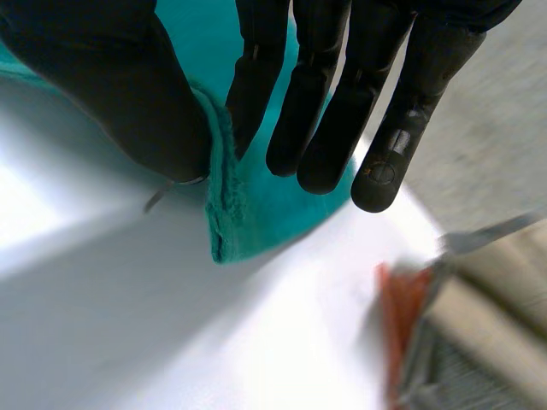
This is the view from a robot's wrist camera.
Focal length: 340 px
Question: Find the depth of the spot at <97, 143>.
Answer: 22.5 centimeters from the camera.

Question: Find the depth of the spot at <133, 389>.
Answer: 15.6 centimeters from the camera.

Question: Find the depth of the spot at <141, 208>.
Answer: 21.8 centimeters from the camera.

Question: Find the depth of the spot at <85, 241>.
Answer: 18.1 centimeters from the camera.

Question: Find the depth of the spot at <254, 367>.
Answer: 20.5 centimeters from the camera.

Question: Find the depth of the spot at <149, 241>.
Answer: 20.7 centimeters from the camera.

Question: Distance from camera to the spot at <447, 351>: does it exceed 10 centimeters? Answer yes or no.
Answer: Yes

